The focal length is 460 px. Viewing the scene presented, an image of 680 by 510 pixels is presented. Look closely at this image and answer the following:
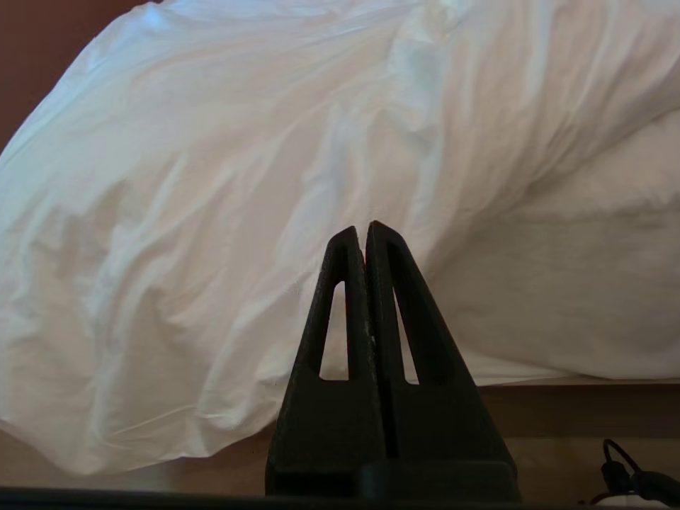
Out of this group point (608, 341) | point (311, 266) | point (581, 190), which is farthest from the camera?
point (608, 341)

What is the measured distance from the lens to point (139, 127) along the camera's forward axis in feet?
1.442

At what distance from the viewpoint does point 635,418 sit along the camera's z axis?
0.766 metres

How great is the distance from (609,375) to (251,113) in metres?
0.463

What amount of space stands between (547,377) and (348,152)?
362 millimetres

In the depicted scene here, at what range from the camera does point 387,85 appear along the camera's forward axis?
39.7 cm

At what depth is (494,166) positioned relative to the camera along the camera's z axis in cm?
31.6

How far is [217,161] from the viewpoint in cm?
39.6

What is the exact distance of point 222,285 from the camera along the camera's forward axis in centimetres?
36.3

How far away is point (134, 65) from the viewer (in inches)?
21.17

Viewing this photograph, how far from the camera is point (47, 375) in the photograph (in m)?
0.411

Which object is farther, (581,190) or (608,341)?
(608,341)

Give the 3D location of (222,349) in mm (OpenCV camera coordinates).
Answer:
(-88, 70, 338)

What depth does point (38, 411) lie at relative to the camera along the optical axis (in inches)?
16.05

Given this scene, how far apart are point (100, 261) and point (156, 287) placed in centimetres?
8.6

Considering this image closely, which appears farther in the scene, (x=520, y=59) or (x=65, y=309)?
(x=65, y=309)

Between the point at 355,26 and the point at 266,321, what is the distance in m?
0.429

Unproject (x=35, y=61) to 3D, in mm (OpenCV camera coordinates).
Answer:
(-1050, -668, 1544)

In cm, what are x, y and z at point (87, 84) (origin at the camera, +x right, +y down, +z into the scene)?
(-30.6, -20.6, 54.5)

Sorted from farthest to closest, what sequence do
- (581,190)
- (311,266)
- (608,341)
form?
(608,341), (581,190), (311,266)

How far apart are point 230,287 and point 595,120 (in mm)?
303

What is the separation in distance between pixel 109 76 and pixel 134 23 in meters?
0.226
